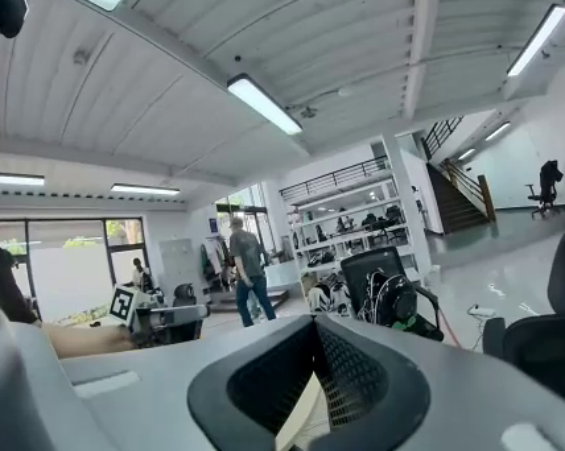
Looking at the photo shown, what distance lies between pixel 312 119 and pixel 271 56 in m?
1.375

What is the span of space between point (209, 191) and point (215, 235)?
132.4 cm

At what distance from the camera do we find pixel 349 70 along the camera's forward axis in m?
1.800

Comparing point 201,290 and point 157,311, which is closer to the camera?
point 157,311

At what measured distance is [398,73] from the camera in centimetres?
183.3

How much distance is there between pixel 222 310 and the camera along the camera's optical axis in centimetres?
430.5

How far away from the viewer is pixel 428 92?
7.188ft

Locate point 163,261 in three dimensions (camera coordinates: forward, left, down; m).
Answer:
(4.229, 2.688, 0.812)

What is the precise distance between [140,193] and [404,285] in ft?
16.361

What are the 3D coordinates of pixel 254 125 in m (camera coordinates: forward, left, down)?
(2.656, 0.430, -1.401)

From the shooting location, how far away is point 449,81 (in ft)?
6.099

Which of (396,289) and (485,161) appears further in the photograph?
(485,161)

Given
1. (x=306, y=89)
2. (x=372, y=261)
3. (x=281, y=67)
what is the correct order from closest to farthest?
(x=372, y=261)
(x=281, y=67)
(x=306, y=89)

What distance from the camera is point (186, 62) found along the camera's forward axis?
47.75 inches

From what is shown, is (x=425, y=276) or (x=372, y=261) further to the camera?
(x=425, y=276)

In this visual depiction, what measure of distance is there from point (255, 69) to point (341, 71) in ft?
3.132

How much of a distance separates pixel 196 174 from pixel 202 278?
282.9 centimetres

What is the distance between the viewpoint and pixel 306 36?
132.9 centimetres

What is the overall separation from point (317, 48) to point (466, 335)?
2.982 metres

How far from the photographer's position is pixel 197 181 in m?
3.693

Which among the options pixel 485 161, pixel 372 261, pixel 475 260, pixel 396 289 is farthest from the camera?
pixel 485 161

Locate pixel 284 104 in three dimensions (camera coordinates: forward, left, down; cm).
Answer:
(231.2, 1.2, -153.8)

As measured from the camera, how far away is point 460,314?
148.9cm
